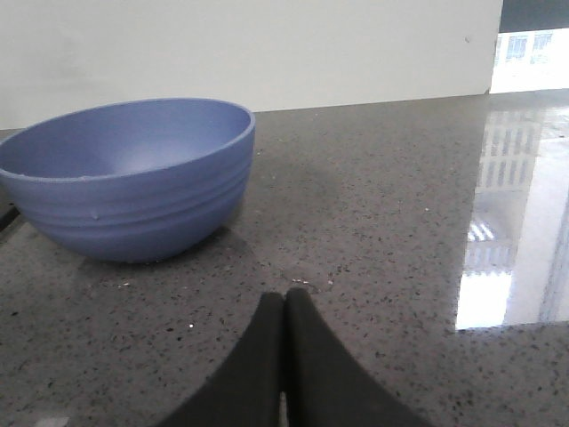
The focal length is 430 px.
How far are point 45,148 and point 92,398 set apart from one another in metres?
0.18

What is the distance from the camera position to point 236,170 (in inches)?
9.32

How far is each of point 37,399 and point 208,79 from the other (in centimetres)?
43.9

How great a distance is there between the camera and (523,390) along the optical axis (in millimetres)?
170

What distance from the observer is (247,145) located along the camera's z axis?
0.24m

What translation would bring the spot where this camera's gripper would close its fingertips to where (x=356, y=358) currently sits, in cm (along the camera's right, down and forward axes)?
(2.9, 3.4, 7.1)

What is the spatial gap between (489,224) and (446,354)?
123 mm

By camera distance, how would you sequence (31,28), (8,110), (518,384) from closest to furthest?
1. (518,384)
2. (31,28)
3. (8,110)

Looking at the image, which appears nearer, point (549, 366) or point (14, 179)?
point (549, 366)

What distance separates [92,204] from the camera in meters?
0.20

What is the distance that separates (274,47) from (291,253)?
357 mm

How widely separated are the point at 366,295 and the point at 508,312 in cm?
6.6

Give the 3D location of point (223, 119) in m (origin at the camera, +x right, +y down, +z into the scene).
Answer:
(-0.046, -0.060, 0.308)

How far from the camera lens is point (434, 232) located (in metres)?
0.28

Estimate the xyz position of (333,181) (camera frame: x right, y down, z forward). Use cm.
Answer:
(3.7, -1.9, 35.3)

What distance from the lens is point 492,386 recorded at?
0.565 feet

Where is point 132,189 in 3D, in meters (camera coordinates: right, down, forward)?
(-0.071, -0.007, 0.201)

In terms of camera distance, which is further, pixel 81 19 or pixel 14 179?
pixel 81 19

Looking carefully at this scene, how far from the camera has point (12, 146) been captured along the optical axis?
26.3 cm

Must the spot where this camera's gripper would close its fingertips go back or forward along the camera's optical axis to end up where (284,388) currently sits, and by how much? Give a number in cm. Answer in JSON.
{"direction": "back", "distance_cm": 2.3}

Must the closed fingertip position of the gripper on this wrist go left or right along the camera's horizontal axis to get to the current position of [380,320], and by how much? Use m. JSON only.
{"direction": "right", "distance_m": 0.044}

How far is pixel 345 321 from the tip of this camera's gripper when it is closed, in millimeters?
99

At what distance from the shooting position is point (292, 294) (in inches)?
4.34

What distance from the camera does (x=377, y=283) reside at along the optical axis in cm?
23.3

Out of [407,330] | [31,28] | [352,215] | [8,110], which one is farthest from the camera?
[8,110]

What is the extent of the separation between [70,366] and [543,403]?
0.639 ft

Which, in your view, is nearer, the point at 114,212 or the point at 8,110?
the point at 114,212
